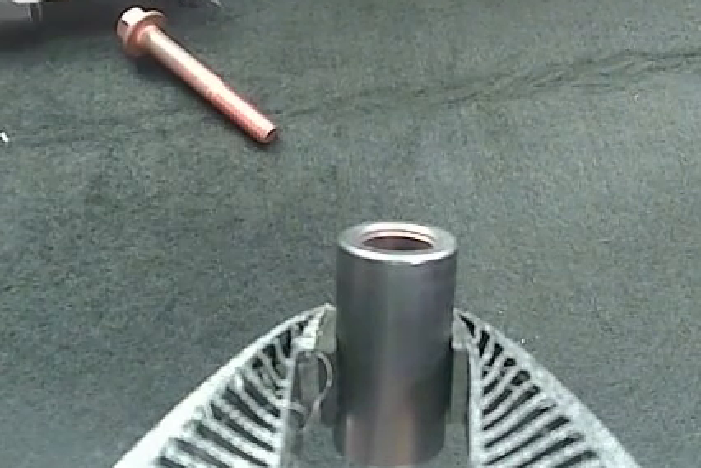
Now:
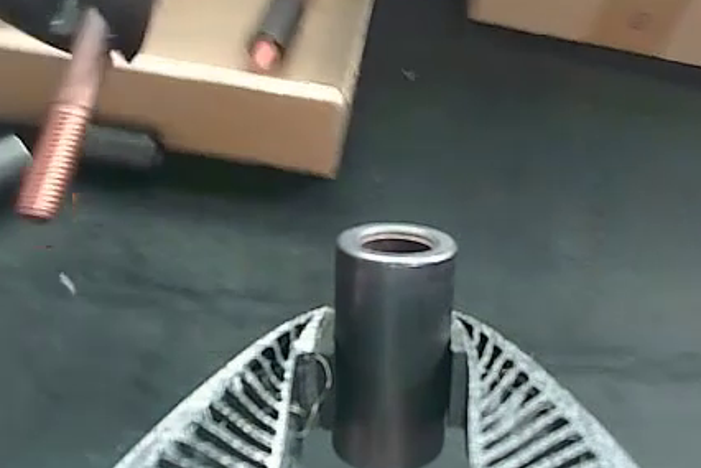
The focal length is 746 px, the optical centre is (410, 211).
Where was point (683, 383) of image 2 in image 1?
[551, 93]
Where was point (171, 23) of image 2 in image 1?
out of view
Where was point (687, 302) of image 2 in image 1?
[548, 26]
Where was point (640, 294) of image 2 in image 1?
[507, 28]
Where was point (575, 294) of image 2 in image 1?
[450, 42]
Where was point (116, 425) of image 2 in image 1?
[84, 237]
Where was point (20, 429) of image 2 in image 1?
[6, 258]
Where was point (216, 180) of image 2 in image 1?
[106, 19]
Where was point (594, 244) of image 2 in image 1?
out of view
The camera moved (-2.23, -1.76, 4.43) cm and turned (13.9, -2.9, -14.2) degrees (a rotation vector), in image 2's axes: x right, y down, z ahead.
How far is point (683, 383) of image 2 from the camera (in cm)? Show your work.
Same point in image 1: (551, 93)
Lens distortion: small
Without the rotation = (551, 93) rotated by (-13.9, 2.9, 14.2) degrees = (592, 316)
Disparity in x = 592 − 683 = -91 px
Pixels from centre = 592 − 410 = 182 px
Depth = (focal length × move right − pixels from centre × move ahead) / disparity = (746 × (-2.23) − 182 × 4.43) / (-91) = (-1663.58 − 806.26) / (-91) = -2469.84 / (-91) = 27.1 cm
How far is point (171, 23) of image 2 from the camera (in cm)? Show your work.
Same point in image 1: out of view, so can't triangulate
Depth ≈ 36.4 cm
